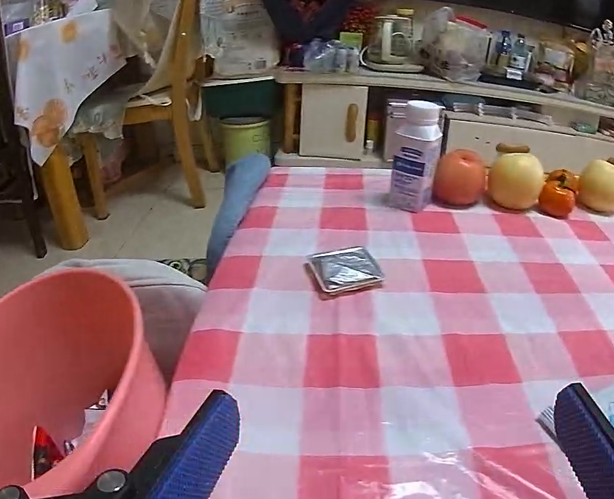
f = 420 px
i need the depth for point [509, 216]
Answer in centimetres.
50.6 centimetres.
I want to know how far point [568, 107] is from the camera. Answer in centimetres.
138.8 centimetres.
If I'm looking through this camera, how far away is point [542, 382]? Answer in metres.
0.277 metres.
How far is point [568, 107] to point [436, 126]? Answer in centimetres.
134.7 centimetres.
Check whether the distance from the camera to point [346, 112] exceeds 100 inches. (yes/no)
No.
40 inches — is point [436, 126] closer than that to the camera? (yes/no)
Yes.
